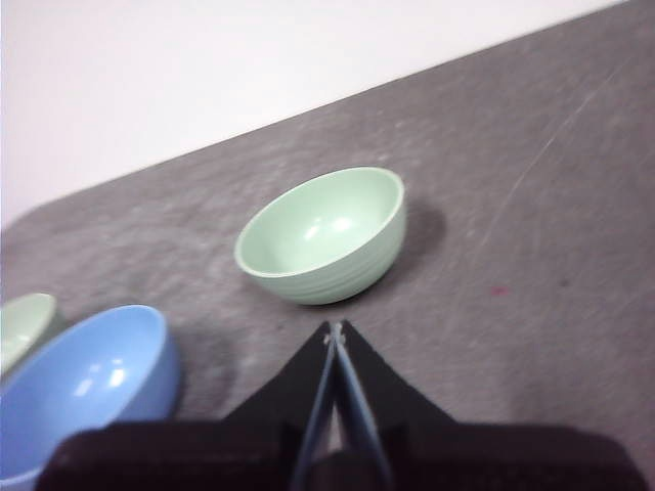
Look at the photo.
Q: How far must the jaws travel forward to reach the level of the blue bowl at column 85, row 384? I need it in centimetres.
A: 18.1 centimetres
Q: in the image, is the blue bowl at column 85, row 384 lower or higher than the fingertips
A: lower
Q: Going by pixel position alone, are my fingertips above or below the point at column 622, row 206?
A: below
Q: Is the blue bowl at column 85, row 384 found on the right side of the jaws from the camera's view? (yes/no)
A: no
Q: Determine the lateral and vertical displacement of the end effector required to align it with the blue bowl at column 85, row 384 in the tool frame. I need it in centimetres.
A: 19.3 centimetres left and 15.9 centimetres down
